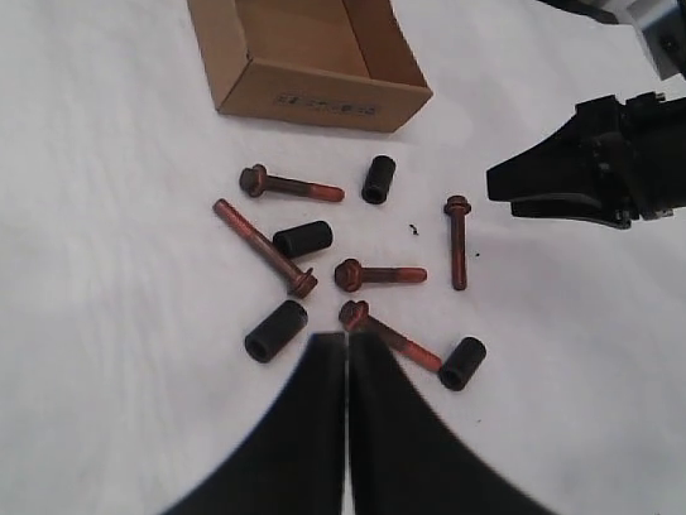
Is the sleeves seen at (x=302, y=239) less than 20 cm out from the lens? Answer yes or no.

no

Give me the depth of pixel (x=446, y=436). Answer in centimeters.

roughly 8.3 cm

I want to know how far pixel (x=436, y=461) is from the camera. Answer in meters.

roughly 0.076 m

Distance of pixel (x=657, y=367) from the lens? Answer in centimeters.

roughly 51.8 cm

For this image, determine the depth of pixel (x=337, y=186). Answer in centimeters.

roughly 41.2 cm

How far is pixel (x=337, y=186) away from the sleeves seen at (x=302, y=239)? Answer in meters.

roughly 0.067 m

